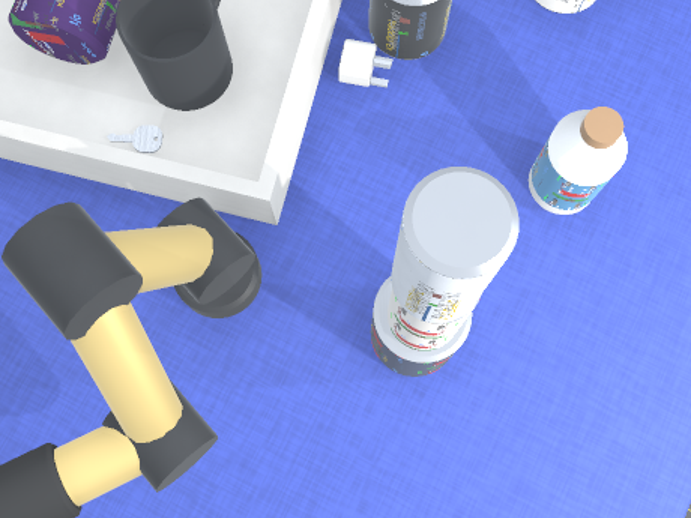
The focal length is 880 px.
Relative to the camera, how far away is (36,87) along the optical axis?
81.7 centimetres

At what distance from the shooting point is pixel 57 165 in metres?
0.780

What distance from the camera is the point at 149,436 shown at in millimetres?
611

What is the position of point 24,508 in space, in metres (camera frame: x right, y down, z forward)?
(-0.213, 0.165, 0.600)

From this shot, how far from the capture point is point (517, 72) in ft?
2.690

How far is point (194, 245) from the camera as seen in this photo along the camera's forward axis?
2.065ft

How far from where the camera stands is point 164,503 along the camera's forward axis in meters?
0.735

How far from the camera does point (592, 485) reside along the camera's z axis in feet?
2.412

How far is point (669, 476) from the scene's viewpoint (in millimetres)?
736

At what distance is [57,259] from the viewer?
19.87 inches
